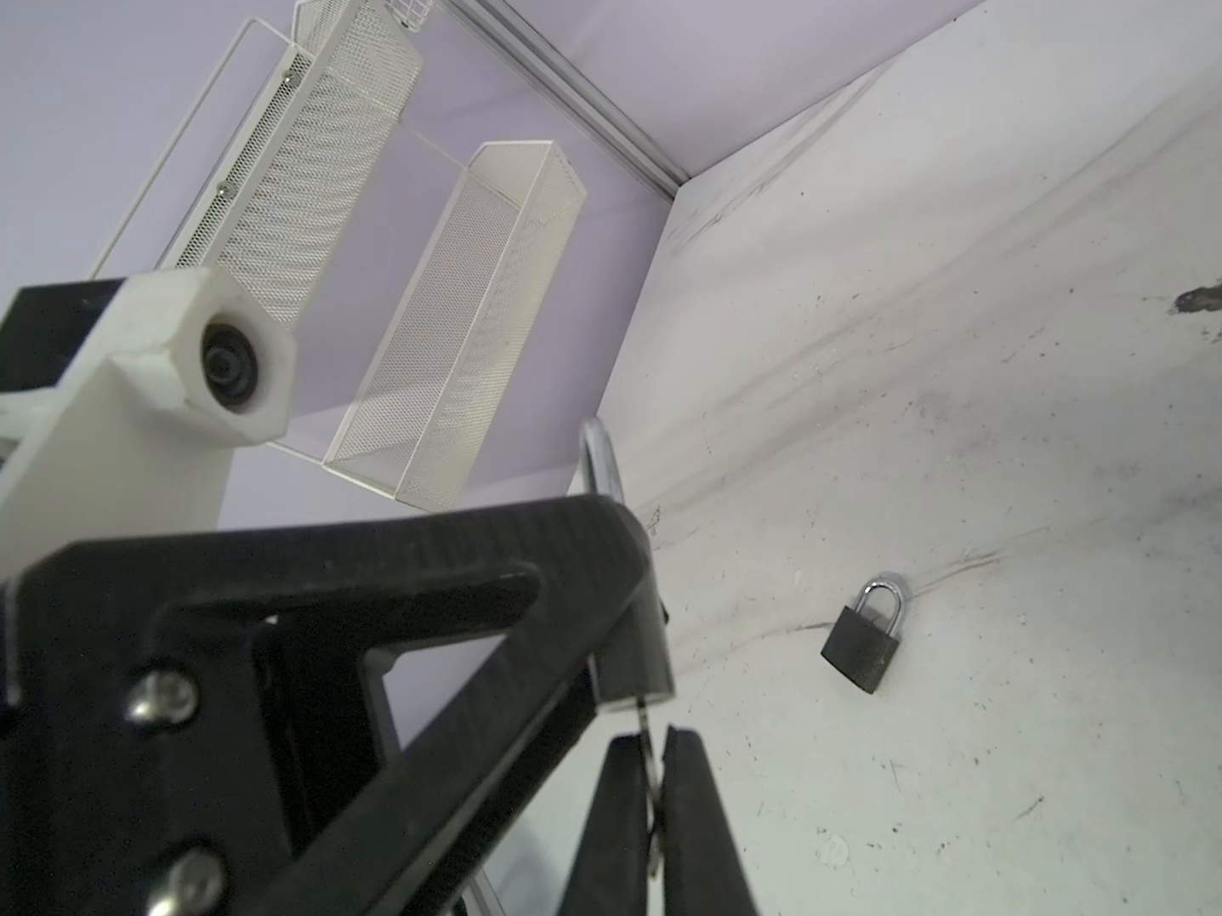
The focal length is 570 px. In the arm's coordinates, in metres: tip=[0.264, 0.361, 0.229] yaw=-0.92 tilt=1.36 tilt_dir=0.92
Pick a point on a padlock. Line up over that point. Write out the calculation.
Padlock: at (861, 647)
Going straight down, the gripper lands at: (643, 762)
Error right in the image ≈ -0.068 m (measured in the arm's xy plane; from this camera angle, the point appears right of the landing spot)
Error up in the image ≈ 0.096 m
Image right, in the arm's axes = (cos(yaw), sin(yaw)) = (cos(-0.92), sin(-0.92)) = (0.606, -0.796)
Image up, in the arm's axes = (-sin(yaw), cos(yaw)) = (0.796, 0.606)
Move = error right * image right + error up * image up = -0.068 * (0.606, -0.796) + 0.096 * (0.796, 0.606) = (0.035, 0.112) m
Target = tip + move = (0.264, 0.361) + (0.035, 0.112) = (0.299, 0.473) m
Distance to move = sqrt(0.035^2 + 0.112^2) = 0.117 m
Lined up before the move (within 0.02 m)? 0.117 >= 0.02, so no
